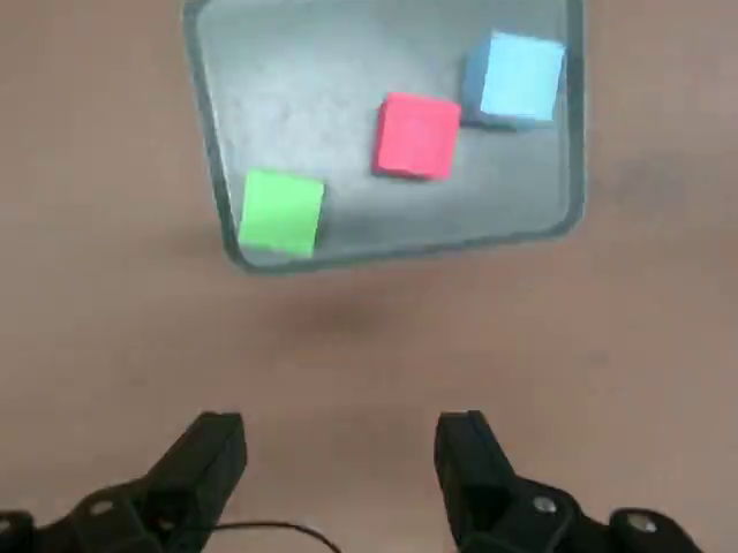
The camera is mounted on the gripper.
<question>From the camera's view, is it untrue that the green square foam block near x=280, y=216 is not to the right of the red foam block near x=419, y=127?</question>
<answer>no</answer>
<question>Which way should the wrist shift in the image, right or left, to go from hovering above the red foam block near x=419, y=127 to hovering above the green square foam block near x=280, y=216?</question>
<answer>left</answer>
